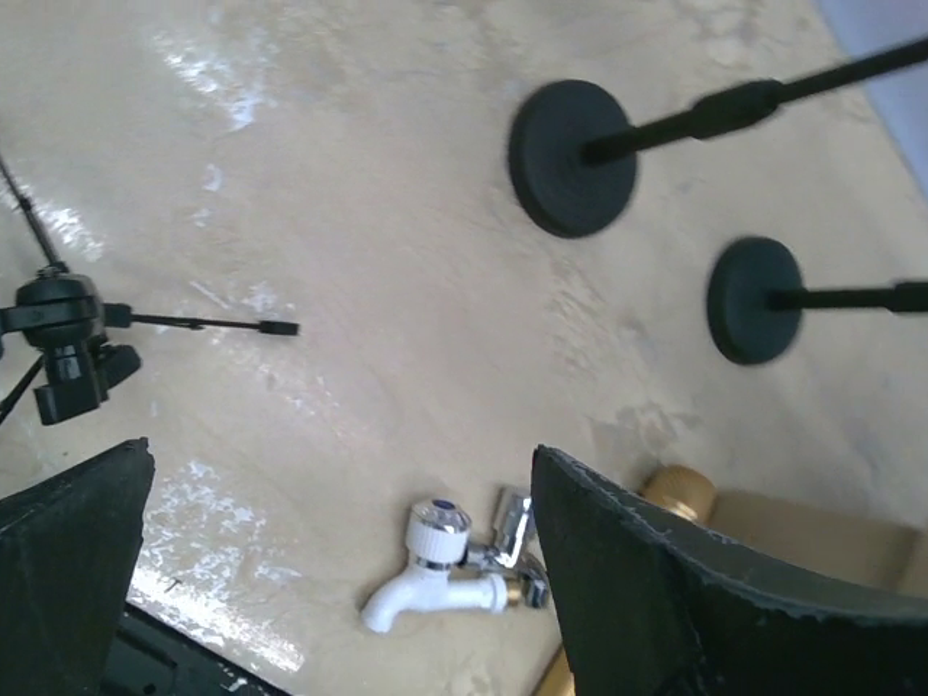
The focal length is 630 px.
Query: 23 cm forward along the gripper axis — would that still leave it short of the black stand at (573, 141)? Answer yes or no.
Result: yes
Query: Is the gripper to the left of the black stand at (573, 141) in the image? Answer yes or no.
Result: yes
